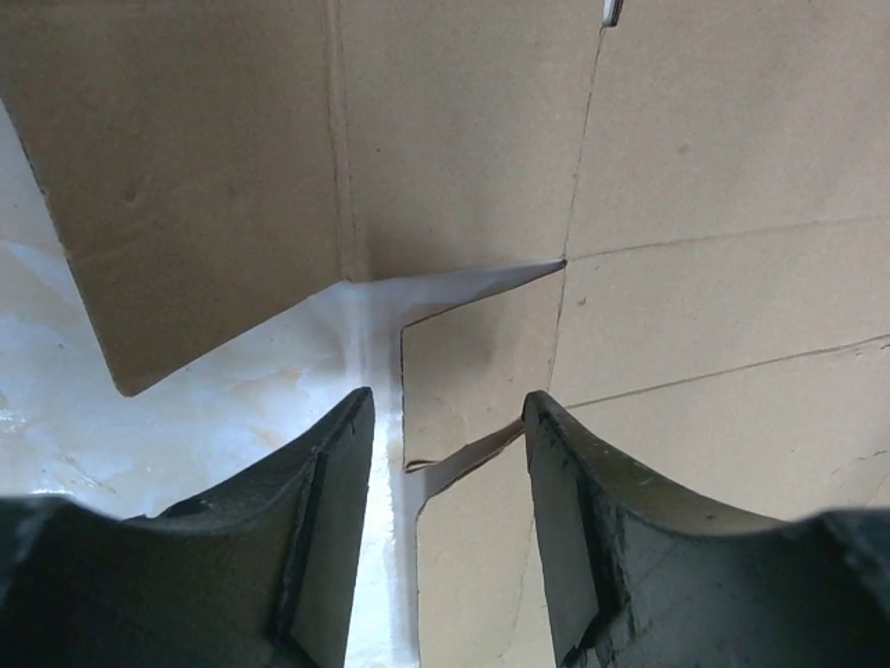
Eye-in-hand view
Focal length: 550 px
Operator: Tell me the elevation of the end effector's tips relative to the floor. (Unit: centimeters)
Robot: 1.9 cm
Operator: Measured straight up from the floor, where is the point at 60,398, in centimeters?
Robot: 0.0 cm
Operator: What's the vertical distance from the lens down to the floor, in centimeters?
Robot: 12.5 cm
